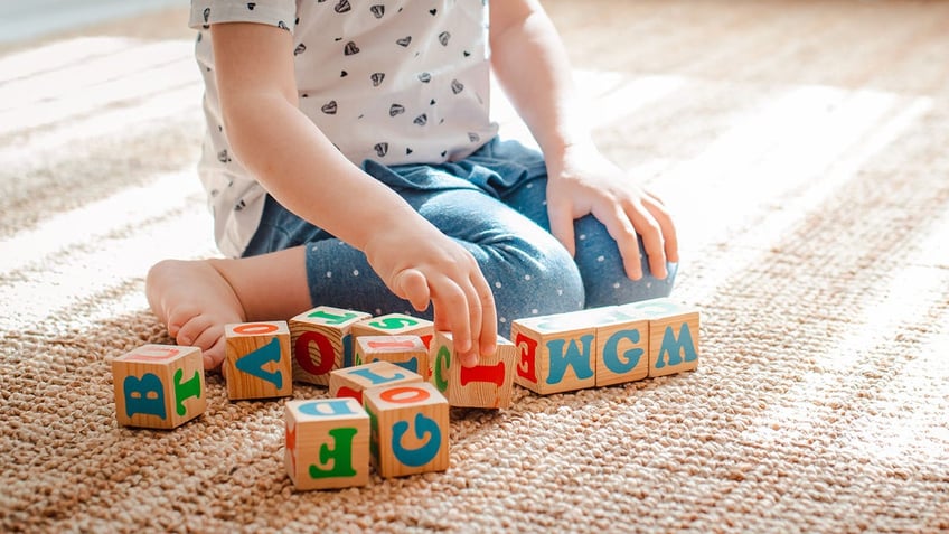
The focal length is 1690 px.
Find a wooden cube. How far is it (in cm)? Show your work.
Location: (407, 429)
Edges: (398, 385), (417, 472)
Size in pixels = sqrt((417 - 398)**2 + (472 - 385)**2) = 89 px
Physical size ~ 5.2 cm
Depth = focal length * physical size / size in pixels = 1690 * 5.2 / 89 = 98.7 cm
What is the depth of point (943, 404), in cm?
108.8
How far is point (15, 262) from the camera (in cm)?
138.4
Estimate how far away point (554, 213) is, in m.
1.253
